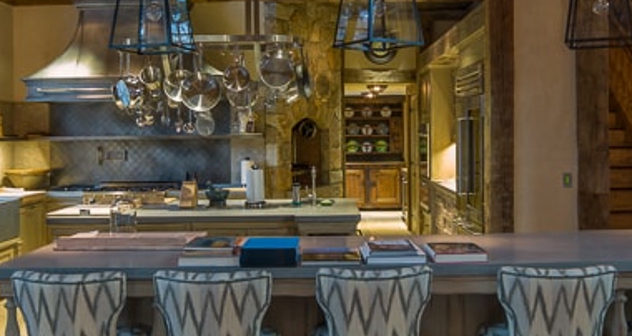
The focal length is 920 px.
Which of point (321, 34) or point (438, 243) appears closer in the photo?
point (438, 243)

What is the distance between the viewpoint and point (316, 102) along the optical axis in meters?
12.8

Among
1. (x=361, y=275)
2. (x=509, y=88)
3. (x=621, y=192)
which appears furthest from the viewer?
(x=621, y=192)

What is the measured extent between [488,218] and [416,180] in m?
6.99

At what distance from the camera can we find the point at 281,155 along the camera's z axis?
11683 mm

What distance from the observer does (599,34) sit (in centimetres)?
463

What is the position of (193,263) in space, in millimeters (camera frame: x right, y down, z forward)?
(-513, 405, 3931)

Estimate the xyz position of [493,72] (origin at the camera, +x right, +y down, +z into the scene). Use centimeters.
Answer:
(130, -70, 677)

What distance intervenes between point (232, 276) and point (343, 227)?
3.14 meters

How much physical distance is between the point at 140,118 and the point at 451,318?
158 inches

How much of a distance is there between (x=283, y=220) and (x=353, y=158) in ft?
40.7

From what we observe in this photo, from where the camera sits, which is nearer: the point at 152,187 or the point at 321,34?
the point at 152,187

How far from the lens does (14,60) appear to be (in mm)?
10879

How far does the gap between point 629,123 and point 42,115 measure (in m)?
6.48

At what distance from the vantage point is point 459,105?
931cm

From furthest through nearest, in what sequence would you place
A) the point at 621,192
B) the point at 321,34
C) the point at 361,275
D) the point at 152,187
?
the point at 321,34, the point at 152,187, the point at 621,192, the point at 361,275

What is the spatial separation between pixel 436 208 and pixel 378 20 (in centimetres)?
695

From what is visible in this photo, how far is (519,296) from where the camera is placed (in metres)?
3.52

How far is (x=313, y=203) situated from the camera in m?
7.31

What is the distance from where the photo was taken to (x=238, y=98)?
6635mm

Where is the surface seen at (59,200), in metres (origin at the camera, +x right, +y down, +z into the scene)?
(-2.72, 0.35, 10.03)

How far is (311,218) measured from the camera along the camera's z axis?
6.67 m

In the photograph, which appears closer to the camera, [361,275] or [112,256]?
[361,275]
